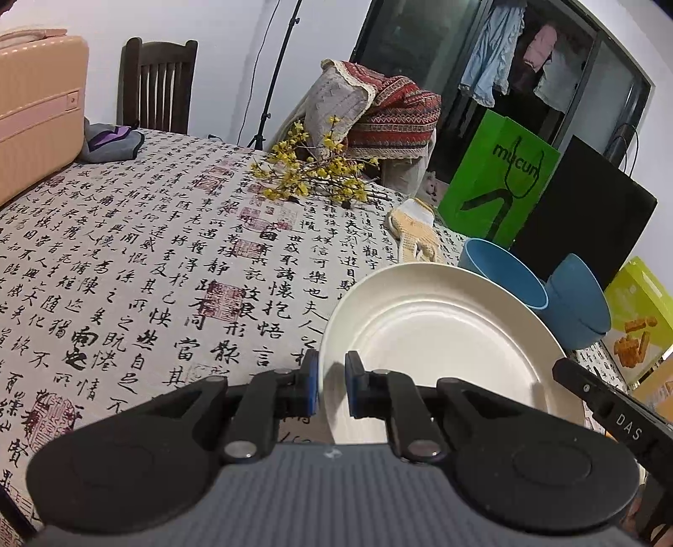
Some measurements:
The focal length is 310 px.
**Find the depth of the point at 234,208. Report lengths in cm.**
about 44.2 centimeters

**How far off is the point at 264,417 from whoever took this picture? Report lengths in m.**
about 0.072 meters

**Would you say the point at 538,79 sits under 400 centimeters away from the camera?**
yes

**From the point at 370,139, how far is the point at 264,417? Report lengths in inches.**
about 44.9 inches

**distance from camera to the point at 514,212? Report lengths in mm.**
about 618 millimeters

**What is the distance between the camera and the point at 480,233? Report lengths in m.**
about 0.656 meters

